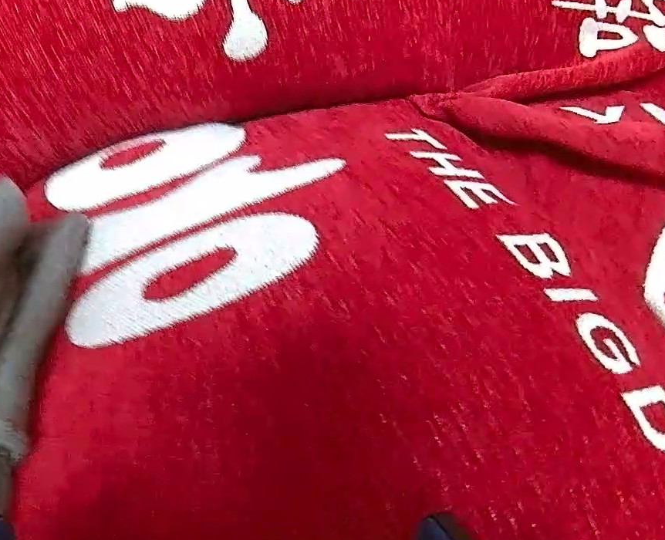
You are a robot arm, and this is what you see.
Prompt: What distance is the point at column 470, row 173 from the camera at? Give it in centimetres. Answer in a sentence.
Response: The estimated depth of the point at column 470, row 173 from the camera is 27.5 cm.

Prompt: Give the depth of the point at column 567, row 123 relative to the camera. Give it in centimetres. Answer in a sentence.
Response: In this image, the depth of the point at column 567, row 123 is roughly 28.6 cm.

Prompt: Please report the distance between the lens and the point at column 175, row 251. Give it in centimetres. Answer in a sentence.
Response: Measured from the camera, the point at column 175, row 251 is 22.6 cm away.

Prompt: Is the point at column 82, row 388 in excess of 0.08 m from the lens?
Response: Yes

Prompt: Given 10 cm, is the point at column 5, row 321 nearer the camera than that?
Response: No

